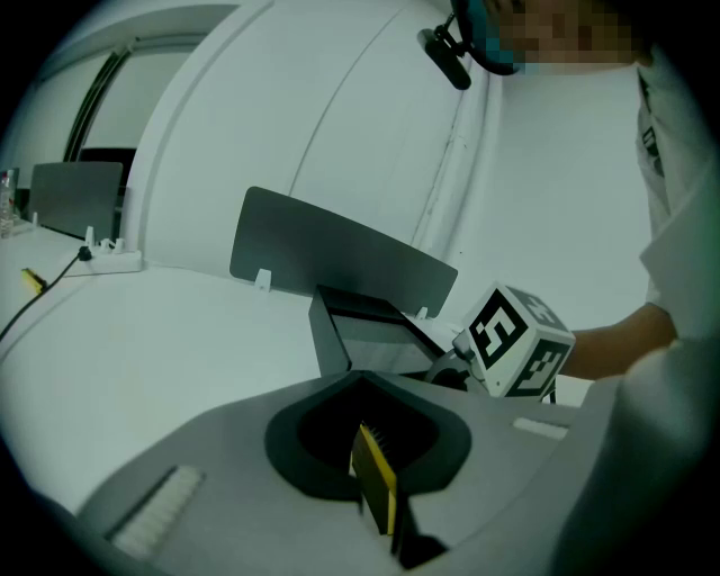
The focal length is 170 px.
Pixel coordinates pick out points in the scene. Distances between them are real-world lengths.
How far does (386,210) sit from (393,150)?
242 millimetres

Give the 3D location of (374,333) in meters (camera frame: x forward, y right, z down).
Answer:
(0.295, 0.024, 0.083)

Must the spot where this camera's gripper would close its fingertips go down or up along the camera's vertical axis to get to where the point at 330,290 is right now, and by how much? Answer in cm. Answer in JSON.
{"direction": "up", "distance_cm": 4.5}

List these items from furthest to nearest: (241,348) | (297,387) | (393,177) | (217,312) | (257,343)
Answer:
(393,177)
(217,312)
(257,343)
(241,348)
(297,387)

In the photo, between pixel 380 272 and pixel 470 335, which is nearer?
pixel 470 335

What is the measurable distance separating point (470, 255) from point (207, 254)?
112.8 cm

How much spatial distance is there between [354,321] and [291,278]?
0.24 metres

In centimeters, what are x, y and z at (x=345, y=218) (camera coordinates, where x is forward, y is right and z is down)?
(44.4, -4.0, -18.6)

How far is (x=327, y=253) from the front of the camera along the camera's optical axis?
46.2cm

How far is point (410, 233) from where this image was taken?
27.08 inches

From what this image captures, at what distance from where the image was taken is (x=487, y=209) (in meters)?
0.73

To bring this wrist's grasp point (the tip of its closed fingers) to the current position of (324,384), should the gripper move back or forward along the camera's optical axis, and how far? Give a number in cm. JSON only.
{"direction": "back", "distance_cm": 2.6}

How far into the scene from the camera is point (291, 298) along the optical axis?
44.8cm

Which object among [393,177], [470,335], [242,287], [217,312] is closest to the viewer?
[470,335]

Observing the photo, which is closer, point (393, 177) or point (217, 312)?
point (217, 312)

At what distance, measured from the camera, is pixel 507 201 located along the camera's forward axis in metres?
0.65

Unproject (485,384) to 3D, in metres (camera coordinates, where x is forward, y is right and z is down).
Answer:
(0.126, 0.117, 0.092)

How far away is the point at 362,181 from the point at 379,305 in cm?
43.9

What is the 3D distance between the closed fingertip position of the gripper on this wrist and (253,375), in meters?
0.18

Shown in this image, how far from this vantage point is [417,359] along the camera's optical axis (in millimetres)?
263

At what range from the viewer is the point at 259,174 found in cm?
41.4

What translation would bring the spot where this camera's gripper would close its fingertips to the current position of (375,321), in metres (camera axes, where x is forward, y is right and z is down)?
(0.237, 0.022, 0.018)

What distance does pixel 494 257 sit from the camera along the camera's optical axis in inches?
28.19

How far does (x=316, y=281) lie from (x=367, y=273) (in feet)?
0.52

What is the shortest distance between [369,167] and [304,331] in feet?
1.89

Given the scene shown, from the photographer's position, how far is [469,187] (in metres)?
0.70

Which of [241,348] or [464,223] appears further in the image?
[464,223]
